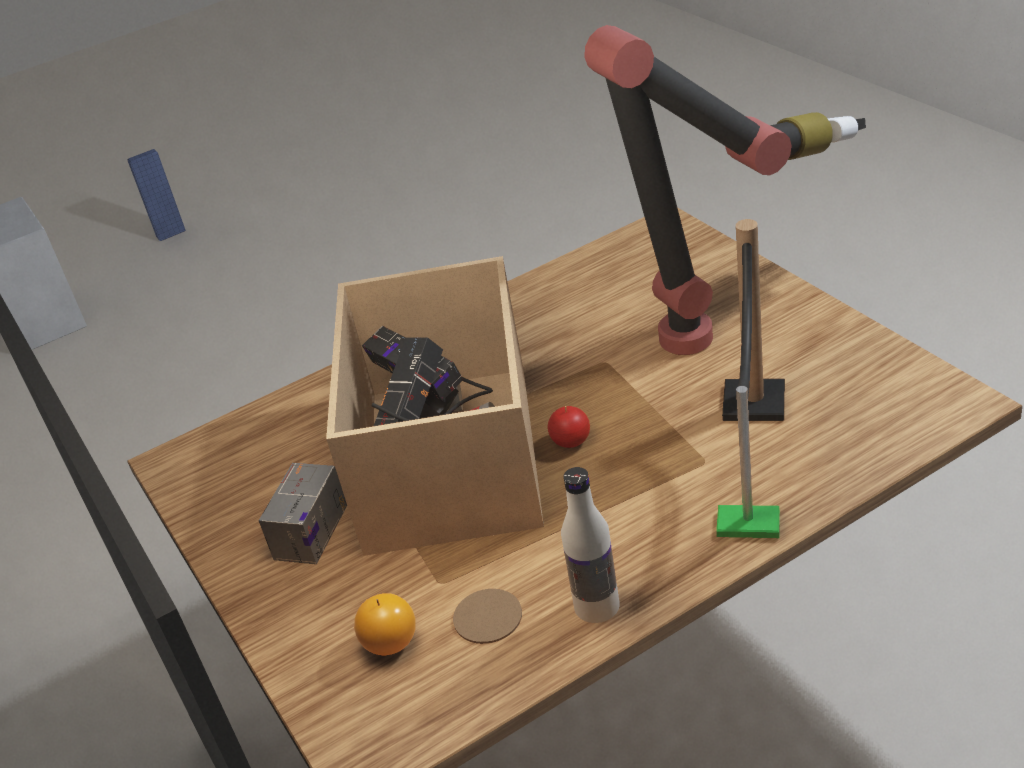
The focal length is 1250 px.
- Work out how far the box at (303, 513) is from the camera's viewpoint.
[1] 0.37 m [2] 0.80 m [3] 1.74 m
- [3] 1.74 m
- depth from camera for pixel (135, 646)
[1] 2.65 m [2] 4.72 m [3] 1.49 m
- [1] 2.65 m
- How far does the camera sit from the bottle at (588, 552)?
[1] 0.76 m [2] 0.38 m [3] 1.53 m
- [3] 1.53 m
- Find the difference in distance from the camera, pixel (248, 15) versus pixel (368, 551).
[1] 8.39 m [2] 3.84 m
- [2] 3.84 m
